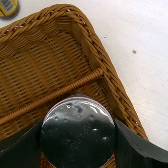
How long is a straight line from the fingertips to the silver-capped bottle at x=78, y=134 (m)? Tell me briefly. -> The distance from the fingertips to the silver-capped bottle at x=78, y=134 is 0.030 m.
